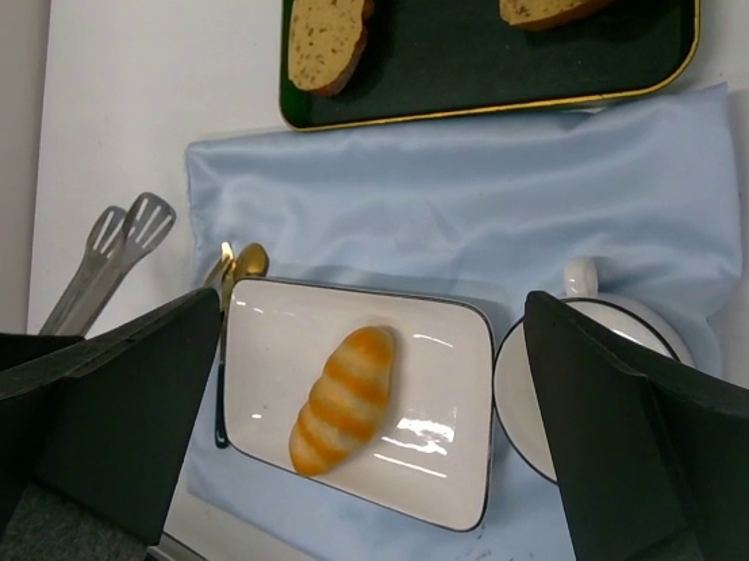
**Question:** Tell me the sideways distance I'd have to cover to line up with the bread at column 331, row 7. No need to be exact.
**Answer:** 4 cm left.

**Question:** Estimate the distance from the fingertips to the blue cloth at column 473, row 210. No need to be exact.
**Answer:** Looks like 23 cm.

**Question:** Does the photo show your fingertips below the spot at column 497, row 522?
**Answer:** Nope.

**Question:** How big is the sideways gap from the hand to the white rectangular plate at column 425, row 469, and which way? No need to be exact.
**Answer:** Something like 3 cm right.

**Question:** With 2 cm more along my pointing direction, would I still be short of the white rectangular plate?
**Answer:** yep

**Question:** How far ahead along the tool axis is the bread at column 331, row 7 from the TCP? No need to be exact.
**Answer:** Roughly 32 cm ahead of the tips.

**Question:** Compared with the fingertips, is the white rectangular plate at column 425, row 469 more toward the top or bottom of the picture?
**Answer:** The white rectangular plate at column 425, row 469 is nearer the bottom of the picture than the fingertips.

